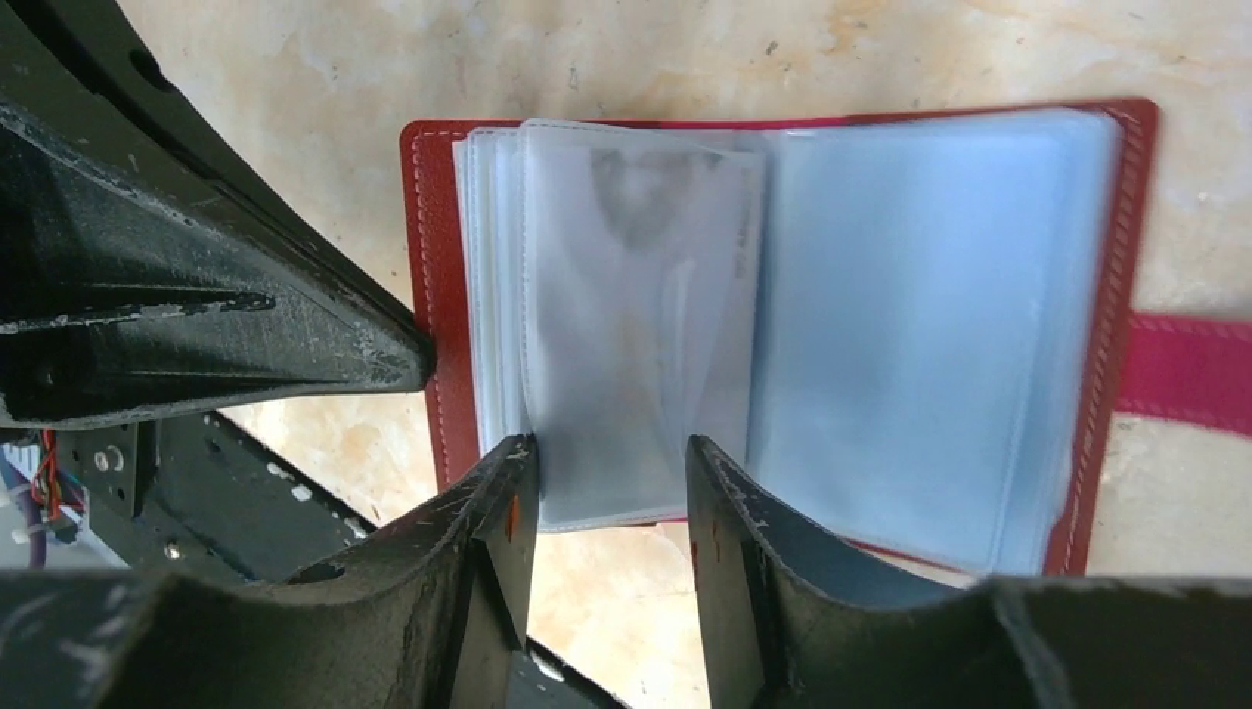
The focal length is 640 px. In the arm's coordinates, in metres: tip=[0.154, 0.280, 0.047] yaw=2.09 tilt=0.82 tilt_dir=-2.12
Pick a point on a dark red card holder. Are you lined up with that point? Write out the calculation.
Dark red card holder: pixel (439, 222)
Where the gripper would land if lowered vertically: (609, 447)
Error right in the picture ≈ -0.034 m
Error up in the picture ≈ 0.051 m
Picture right, in the arm's axes = (cos(yaw), sin(yaw)) = (cos(2.09), sin(2.09)) = (-0.496, 0.868)
Picture up, in the arm's axes = (-sin(yaw), cos(yaw)) = (-0.868, -0.496)
Move = error right × picture right + error up × picture up = -0.034 × (-0.496, 0.868) + 0.051 × (-0.868, -0.496) = (-0.027, -0.055) m
Goal = tip + move = (0.154, 0.280) + (-0.027, -0.055) = (0.127, 0.225) m
Distance to move = √((-0.027)² + (-0.055)²) = 0.061 m
Lined up (within 0.02 m)? 0.061 ≥ 0.02, so no
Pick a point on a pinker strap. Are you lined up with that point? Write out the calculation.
Pinker strap: pixel (1190, 370)
Where the gripper would land if lowered vertically: (609, 447)
Error right in the picture ≈ 0.113 m
Error up in the picture ≈ 0.023 m
Picture right, in the arm's axes = (cos(yaw), sin(yaw)) = (cos(2.09), sin(2.09)) = (-0.496, 0.868)
Picture up, in the arm's axes = (-sin(yaw), cos(yaw)) = (-0.868, -0.496)
Move = error right × picture right + error up × picture up = 0.113 × (-0.496, 0.868) + 0.023 × (-0.868, -0.496) = (-0.076, 0.087) m
Goal = tip + move = (0.154, 0.280) + (-0.076, 0.087) = (0.078, 0.367) m
Distance to move = √((-0.076)² + 0.087²) = 0.116 m
Lined up (within 0.02 m)? 0.116 ≥ 0.02, so no
